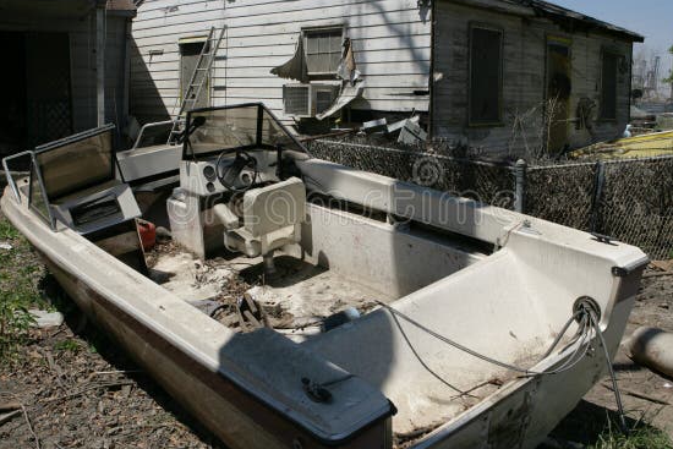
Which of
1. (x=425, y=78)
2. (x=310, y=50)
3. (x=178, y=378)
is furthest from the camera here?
(x=310, y=50)

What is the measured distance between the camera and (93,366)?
12.8 ft

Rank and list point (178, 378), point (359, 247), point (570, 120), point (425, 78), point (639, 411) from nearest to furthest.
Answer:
point (178, 378) → point (639, 411) → point (359, 247) → point (425, 78) → point (570, 120)

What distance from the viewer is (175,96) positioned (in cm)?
1251

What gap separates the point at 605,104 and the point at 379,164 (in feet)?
30.3

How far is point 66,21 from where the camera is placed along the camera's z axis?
10.5 meters

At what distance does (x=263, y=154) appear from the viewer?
17.6 ft

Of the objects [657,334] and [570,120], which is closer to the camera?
[657,334]

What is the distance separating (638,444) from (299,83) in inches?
324

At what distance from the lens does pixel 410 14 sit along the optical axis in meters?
8.46

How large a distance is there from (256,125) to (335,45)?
15.5 feet

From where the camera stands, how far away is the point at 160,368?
3.02 metres

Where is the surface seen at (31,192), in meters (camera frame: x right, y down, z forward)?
(-2.37, -0.25, 4.68)

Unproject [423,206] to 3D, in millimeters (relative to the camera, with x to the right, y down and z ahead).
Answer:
(602, -129, 4076)

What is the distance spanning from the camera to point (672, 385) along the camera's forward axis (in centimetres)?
379

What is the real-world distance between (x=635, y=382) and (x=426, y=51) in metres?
5.72

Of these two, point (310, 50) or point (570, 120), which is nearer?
point (310, 50)

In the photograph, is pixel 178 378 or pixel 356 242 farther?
pixel 356 242

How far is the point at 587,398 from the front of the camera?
3.71 meters

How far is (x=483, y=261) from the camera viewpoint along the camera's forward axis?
3373 mm

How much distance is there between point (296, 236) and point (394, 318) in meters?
2.14

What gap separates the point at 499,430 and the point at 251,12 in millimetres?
9859

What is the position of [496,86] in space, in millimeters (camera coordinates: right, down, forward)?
(2683, -2324, 9823)
